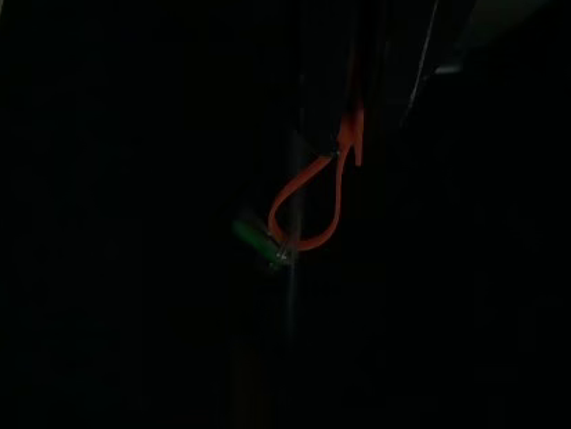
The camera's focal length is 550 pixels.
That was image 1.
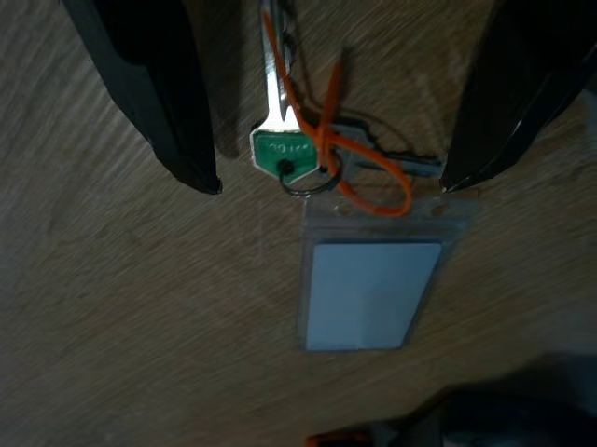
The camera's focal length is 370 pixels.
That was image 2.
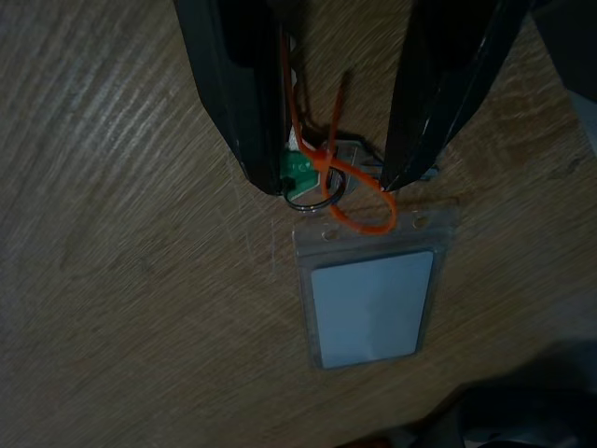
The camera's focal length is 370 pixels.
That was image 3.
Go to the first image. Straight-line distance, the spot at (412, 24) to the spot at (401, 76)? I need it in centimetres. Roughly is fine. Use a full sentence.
The actual distance between the spot at (412, 24) and the spot at (401, 76) is close to 1 centimeter.
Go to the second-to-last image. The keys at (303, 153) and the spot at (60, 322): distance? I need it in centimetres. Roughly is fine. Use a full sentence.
Measured point to point, the keys at (303, 153) and the spot at (60, 322) are 15 centimeters apart.
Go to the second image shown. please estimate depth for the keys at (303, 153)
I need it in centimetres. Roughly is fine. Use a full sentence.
In camera coordinates, the keys at (303, 153) has a depth of 11 centimeters.
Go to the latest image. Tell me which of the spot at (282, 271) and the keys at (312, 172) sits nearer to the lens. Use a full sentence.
Looking at the spot at (282, 271) and the keys at (312, 172), the camera sits closer to the keys at (312, 172).
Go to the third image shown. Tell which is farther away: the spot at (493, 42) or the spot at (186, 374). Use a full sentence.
Between the spot at (493, 42) and the spot at (186, 374), the object deeper in the scene is the spot at (186, 374).
